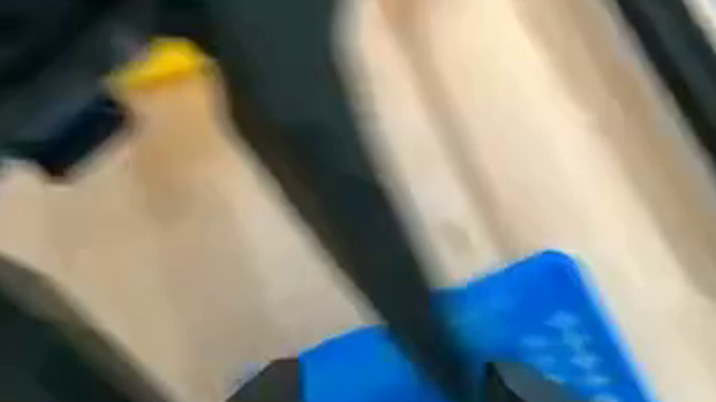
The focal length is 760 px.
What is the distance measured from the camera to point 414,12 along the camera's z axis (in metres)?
0.339

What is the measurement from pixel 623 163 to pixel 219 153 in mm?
163

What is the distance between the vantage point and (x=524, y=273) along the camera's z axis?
0.238 metres

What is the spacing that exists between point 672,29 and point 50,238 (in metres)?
0.266

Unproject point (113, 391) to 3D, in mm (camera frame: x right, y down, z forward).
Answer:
(-34, 27, 104)

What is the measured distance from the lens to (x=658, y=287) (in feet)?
0.966

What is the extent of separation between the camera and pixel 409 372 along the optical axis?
0.898 ft

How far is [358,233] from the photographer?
11.3cm

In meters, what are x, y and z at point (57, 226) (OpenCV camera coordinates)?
(-0.118, 0.010, 0.296)

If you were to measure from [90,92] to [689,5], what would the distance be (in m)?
0.280

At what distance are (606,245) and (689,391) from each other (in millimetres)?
62

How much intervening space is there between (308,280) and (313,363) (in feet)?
0.217

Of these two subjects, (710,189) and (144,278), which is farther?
(710,189)

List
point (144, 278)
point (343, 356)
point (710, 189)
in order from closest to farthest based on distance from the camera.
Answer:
point (343, 356)
point (144, 278)
point (710, 189)

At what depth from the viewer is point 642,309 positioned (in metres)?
0.291

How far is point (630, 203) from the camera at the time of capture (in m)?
0.308

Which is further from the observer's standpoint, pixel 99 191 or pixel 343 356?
pixel 99 191

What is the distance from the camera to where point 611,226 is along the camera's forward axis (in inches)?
11.95

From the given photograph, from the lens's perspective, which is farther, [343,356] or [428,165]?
[428,165]

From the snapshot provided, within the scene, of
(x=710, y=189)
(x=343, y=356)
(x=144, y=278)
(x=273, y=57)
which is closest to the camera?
(x=273, y=57)

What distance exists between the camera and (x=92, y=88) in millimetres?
122

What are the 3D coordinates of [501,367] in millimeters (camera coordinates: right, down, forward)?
(19, 22, 102)

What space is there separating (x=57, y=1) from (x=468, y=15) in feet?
0.832
